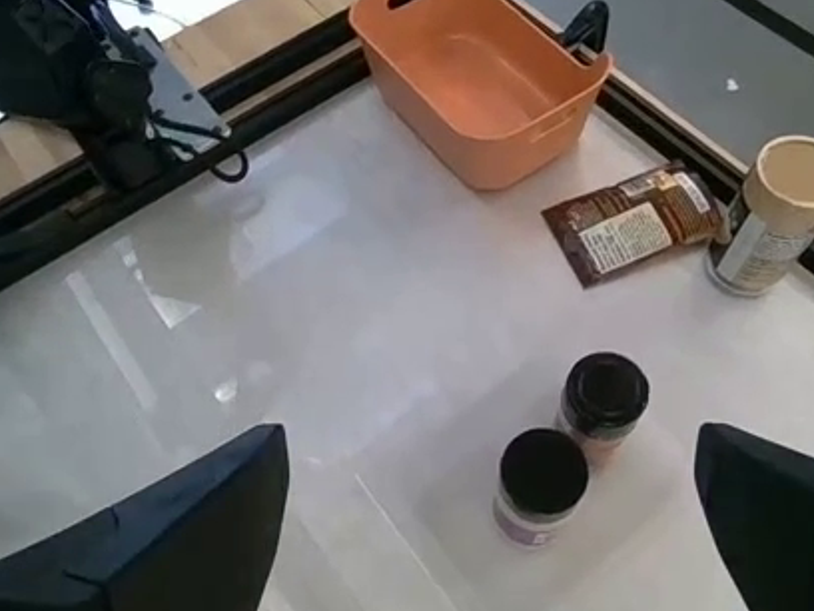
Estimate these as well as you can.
**which way would the brown packet have to go, left or right, to be in the middle of the frame horizontally?**
Left.

**If the camera stays put, does the tan-capped jar need to go right or left to end up horizontally centred?**
Left.

